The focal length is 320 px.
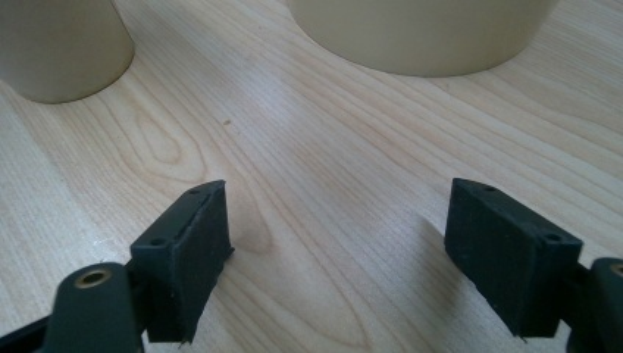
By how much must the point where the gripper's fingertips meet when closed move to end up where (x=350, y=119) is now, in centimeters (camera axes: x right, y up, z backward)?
(0.7, 3.0, -1.8)

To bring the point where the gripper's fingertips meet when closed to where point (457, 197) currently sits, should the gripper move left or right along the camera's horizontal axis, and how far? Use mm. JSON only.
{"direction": "right", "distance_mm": 30}

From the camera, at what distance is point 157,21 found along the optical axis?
0.534 ft

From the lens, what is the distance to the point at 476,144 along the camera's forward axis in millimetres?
124

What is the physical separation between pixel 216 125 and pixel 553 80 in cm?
14.9

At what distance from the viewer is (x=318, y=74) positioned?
14.4cm

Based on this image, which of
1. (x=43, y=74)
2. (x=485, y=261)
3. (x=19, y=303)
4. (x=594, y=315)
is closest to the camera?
(x=594, y=315)

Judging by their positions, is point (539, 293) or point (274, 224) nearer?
point (539, 293)

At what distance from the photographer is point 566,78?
142 millimetres

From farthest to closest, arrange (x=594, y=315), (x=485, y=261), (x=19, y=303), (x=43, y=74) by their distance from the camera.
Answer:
(x=43, y=74) > (x=19, y=303) > (x=485, y=261) > (x=594, y=315)

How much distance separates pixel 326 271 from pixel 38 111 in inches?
5.35

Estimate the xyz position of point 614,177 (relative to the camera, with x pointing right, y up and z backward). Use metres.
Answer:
(0.112, 0.000, -0.117)

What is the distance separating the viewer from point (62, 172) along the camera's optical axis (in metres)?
0.118

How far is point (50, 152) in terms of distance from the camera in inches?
4.82

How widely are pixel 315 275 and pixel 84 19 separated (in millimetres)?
125

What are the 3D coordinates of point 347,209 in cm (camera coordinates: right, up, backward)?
(1.3, -1.2, -11.1)

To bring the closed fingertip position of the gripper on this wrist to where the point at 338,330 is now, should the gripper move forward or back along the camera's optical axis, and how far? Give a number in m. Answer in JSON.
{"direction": "back", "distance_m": 0.021}

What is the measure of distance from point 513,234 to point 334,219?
0.055 metres

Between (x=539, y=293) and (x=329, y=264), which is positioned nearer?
(x=539, y=293)

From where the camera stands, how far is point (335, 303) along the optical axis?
3.76 inches

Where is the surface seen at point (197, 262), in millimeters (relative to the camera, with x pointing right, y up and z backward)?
(-24, -18, -67)

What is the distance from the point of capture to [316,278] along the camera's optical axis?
9.9cm

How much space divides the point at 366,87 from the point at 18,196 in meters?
0.139

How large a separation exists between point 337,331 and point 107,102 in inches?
5.07

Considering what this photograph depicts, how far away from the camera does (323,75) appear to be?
143 mm

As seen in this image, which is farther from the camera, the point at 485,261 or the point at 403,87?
the point at 403,87

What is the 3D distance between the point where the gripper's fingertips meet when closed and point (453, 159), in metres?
0.048
